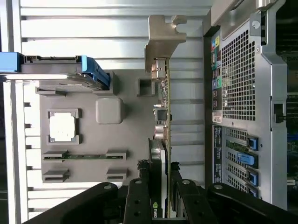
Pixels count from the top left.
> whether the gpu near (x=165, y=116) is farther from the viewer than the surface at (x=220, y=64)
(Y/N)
N
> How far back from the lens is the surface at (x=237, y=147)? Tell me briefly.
That's 29 cm.
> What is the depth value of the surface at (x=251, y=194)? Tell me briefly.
It's about 22 cm away.
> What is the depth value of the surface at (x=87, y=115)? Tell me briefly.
34 cm, roughly.
